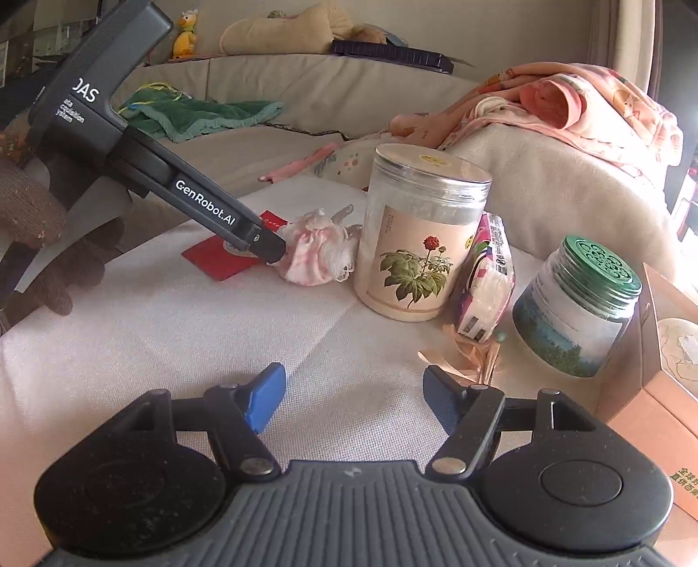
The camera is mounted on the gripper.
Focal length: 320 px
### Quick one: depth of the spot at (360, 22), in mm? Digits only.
887

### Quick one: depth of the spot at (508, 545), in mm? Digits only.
35

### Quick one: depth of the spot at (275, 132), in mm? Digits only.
842

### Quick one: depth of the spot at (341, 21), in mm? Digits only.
791

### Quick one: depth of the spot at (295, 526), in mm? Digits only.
41

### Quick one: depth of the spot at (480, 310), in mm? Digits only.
192

